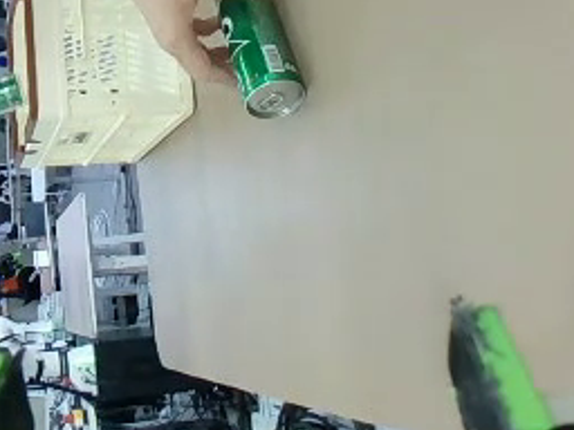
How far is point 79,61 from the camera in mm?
911

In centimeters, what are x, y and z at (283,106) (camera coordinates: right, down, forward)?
(-0.3, -9.2, 68.7)

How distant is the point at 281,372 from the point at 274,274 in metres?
0.096

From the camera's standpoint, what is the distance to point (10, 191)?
5077 mm

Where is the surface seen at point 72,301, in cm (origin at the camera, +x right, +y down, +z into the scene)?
(-97.8, 40.9, 365.2)

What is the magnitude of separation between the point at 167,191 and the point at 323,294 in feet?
1.702

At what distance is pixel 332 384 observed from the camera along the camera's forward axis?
67.0 cm

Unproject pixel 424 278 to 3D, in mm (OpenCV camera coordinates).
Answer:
(91, 43, 532)

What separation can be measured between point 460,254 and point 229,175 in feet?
1.387

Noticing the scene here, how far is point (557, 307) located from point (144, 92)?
2.095ft

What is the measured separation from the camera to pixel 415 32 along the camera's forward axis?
522 mm

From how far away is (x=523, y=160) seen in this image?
1.420 ft

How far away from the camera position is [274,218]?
766 millimetres

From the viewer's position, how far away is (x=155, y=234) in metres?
1.240

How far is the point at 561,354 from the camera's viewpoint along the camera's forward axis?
414mm

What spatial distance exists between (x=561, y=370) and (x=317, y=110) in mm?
328

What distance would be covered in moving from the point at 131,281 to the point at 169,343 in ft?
8.291

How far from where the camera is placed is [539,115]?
0.418 metres
